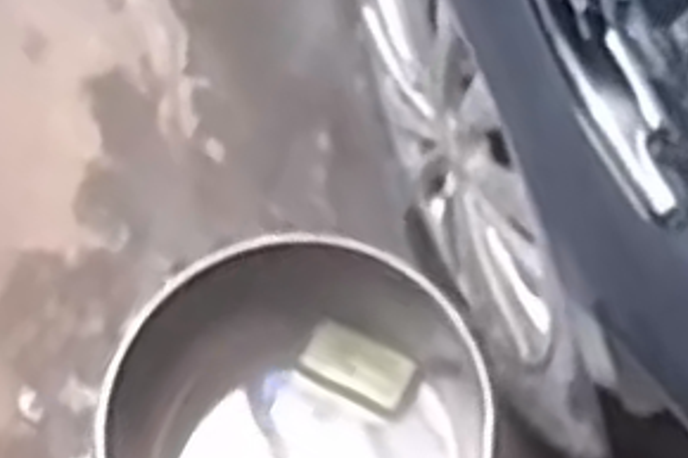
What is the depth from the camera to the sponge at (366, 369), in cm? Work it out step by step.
Edges: (306, 343), (415, 396)
Actual size across the line of sight ≈ 10.8 cm
Size in the image = √((415 - 306)² + (396 - 343)²) = 121 px
Focal length ≈ 1440 px
Depth = focal length · actual size / size in the image = 1440 · 10.8 / 121 = 128.5 cm
